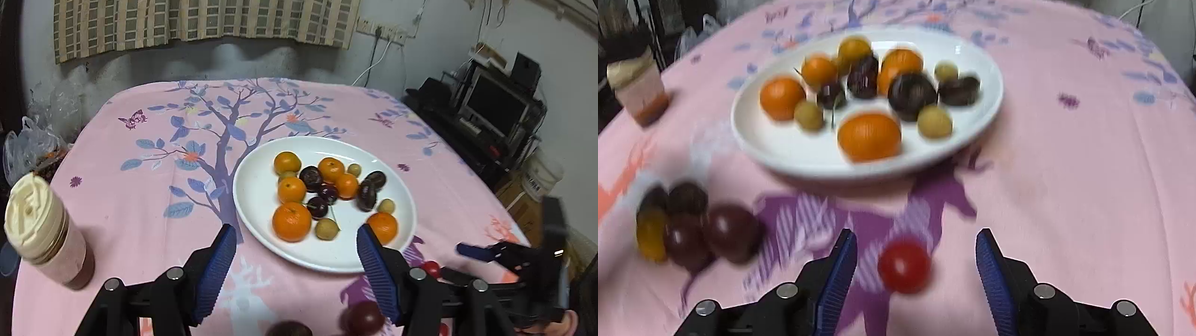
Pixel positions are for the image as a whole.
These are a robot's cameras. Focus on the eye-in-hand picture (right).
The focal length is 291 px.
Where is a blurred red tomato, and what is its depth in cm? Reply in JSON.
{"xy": [904, 266], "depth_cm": 14.1}
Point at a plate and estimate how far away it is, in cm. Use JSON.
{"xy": [963, 133], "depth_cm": 18.8}
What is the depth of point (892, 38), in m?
0.337
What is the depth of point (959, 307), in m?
0.143
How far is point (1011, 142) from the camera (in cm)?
23.0
